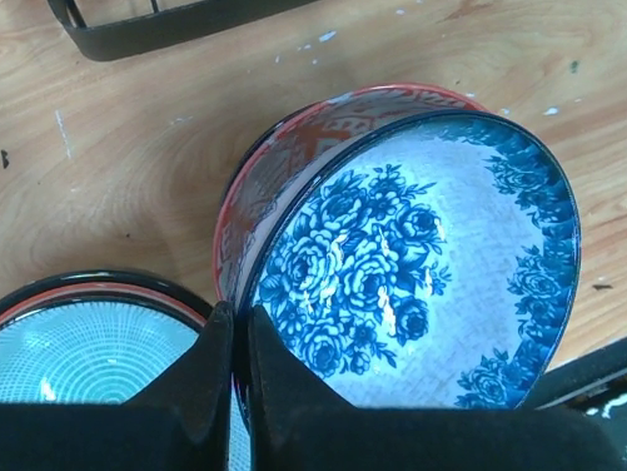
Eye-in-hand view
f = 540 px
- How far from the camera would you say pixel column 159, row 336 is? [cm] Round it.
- 18cm
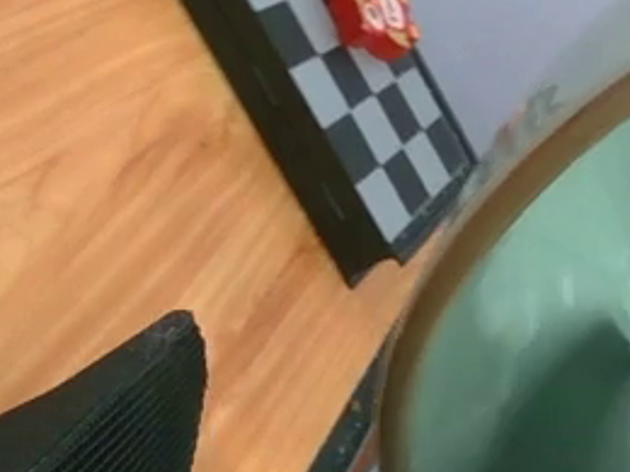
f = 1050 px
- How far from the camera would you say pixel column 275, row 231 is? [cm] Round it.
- 56cm
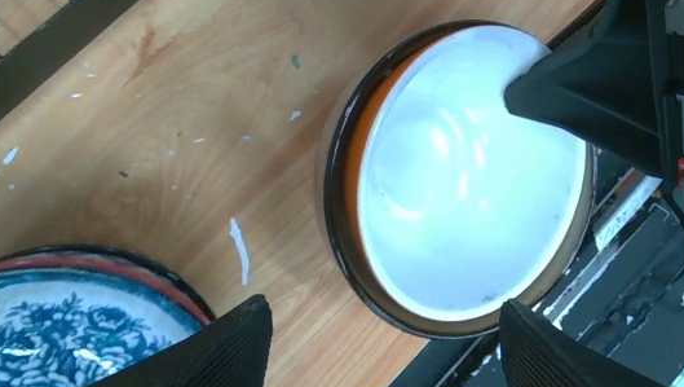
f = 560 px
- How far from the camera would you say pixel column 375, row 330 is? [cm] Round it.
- 30cm
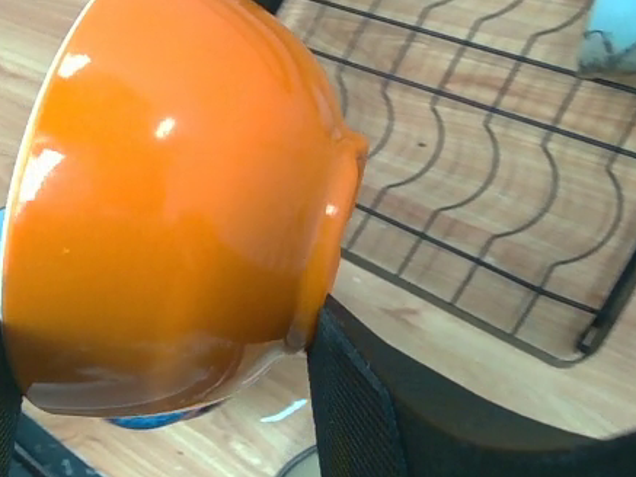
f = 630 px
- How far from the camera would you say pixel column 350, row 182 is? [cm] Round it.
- 13cm
